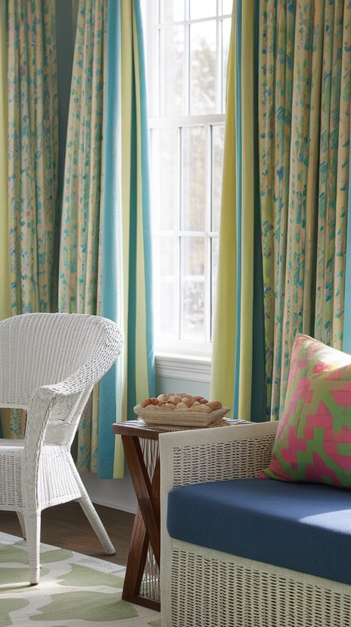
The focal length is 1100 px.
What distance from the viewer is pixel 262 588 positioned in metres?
2.94

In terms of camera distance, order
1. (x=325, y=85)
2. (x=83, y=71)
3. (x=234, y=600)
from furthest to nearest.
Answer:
(x=83, y=71) > (x=325, y=85) > (x=234, y=600)

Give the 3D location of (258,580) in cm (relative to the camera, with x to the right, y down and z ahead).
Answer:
(22, 72, 295)

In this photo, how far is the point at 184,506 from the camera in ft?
10.3

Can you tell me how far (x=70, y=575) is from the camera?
3.87 meters

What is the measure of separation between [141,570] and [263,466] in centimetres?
54

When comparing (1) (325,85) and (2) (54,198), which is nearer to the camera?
(1) (325,85)

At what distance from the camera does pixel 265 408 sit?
419 cm

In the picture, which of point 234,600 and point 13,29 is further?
point 13,29

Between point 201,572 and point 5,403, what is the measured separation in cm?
150

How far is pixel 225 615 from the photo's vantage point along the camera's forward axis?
10.1ft

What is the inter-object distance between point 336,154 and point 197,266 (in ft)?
3.84

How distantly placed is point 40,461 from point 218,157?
1664 mm

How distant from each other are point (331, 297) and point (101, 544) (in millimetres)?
1322

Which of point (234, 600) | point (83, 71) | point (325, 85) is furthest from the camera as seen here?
point (83, 71)

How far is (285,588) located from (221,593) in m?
0.26

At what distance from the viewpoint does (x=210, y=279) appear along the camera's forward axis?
4.78m

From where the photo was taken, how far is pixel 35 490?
371 centimetres

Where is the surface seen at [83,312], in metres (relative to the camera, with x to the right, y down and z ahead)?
(-0.41, -0.01, 4.94)

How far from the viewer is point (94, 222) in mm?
4917

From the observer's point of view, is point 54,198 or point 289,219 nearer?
point 289,219

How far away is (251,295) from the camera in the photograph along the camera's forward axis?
416 centimetres

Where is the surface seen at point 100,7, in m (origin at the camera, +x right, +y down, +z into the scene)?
(-0.34, -1.37, 4.91)
